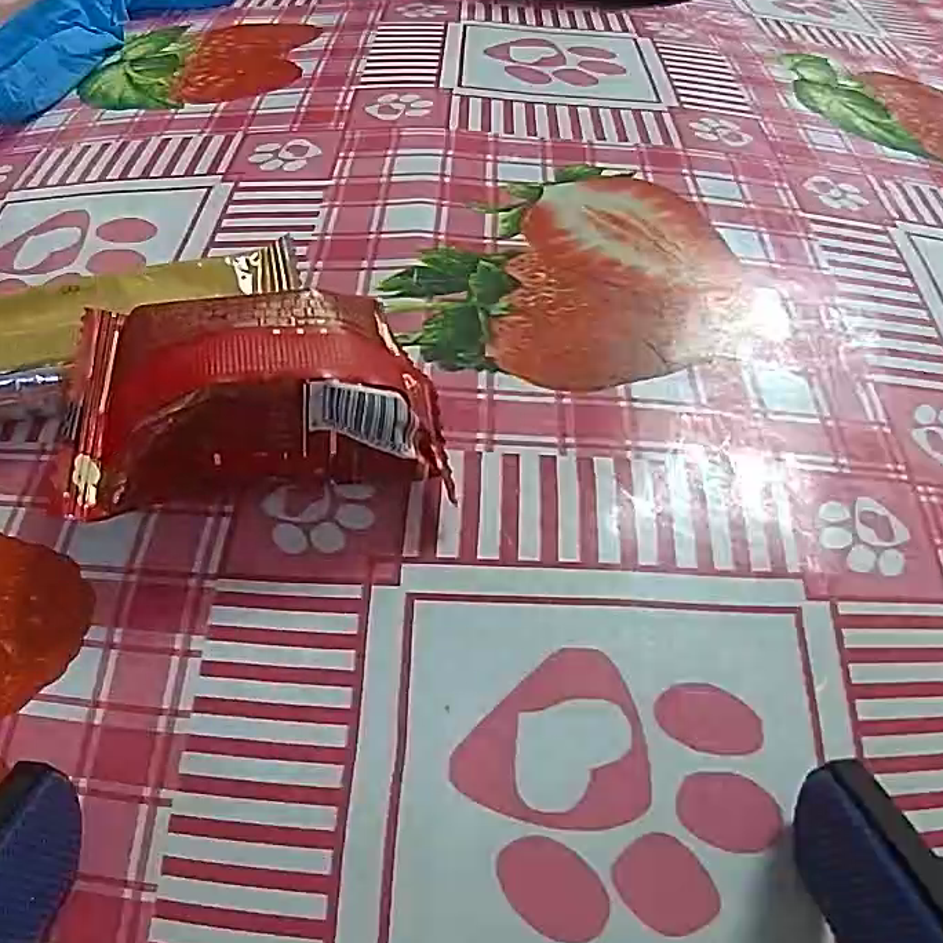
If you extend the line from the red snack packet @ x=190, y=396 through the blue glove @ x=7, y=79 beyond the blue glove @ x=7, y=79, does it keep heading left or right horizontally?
left
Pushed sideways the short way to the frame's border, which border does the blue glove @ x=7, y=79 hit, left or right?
left
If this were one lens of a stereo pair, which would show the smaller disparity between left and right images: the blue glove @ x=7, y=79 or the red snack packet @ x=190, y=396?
the blue glove
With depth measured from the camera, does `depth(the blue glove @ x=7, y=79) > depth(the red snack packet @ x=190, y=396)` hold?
yes
